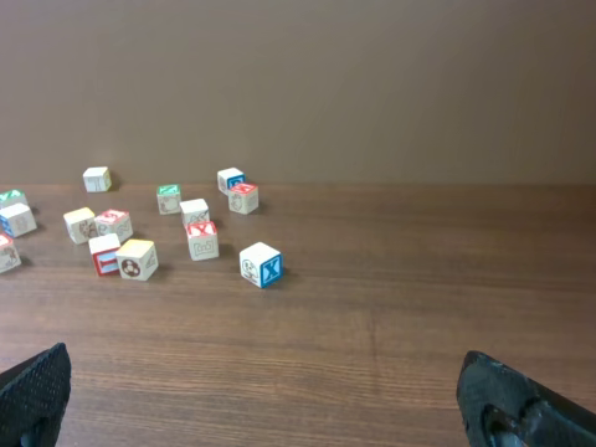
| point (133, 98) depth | 56.9 centimetres |
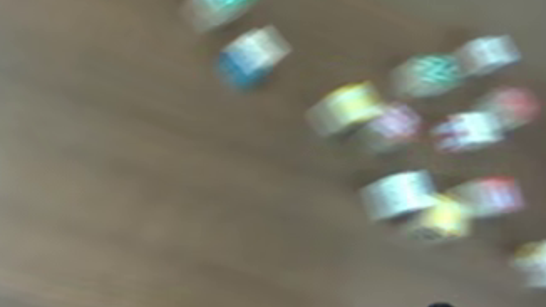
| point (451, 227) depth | 47.9 centimetres |
